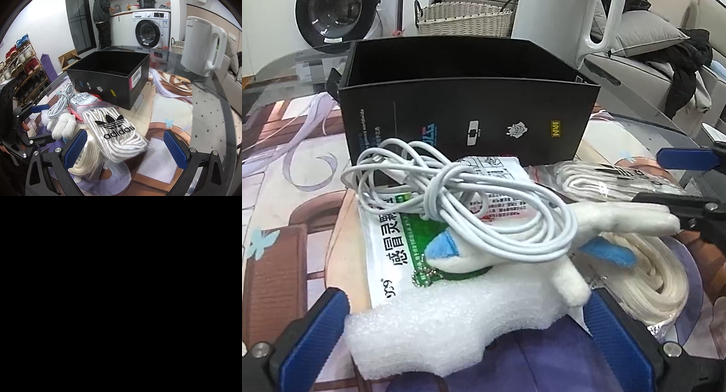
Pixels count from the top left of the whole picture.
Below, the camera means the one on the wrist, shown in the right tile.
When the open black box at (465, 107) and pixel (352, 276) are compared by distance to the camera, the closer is pixel (352, 276).
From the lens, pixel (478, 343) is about 94mm away.
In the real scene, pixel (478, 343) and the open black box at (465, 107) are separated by 129mm, point to point.
